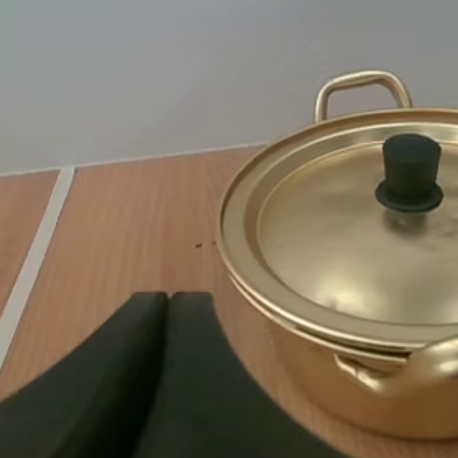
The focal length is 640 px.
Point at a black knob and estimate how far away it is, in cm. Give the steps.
Location: (409, 189)
Edge pixels: (409, 133), (409, 210)
Apparent span = 210 - 133 = 77 px
Actual span ≈ 3.2 cm
Depth = focal length × actual span / apparent span = 640 × 3.2 / 77 = 26.6 cm
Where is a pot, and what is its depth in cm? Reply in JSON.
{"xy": [430, 255], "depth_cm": 24.1}
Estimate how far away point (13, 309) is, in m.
0.359
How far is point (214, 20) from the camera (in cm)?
44.0
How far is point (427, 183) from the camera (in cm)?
25.9
